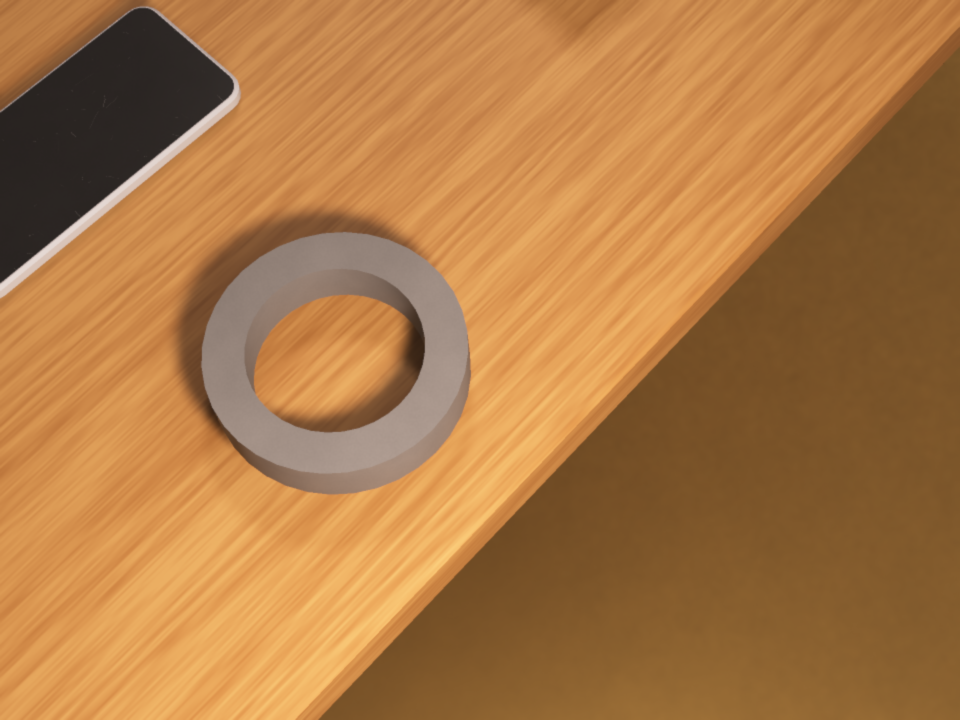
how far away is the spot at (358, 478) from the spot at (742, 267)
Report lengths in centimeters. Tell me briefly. Measured in 3D, the distance from the spot at (742, 267) to the spot at (358, 478) is 20.5 cm.
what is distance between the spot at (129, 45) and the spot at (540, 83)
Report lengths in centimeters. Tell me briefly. Taking depth into account, the spot at (129, 45) and the spot at (540, 83) are 19.6 cm apart.
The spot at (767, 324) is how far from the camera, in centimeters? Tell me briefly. Looking through the camera, the spot at (767, 324) is about 168.2 cm away.
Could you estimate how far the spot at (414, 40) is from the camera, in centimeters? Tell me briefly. From the viewpoint of this photo, the spot at (414, 40) is 77.0 cm away.
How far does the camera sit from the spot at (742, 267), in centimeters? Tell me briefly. The estimated depth of the spot at (742, 267) from the camera is 73.2 cm.
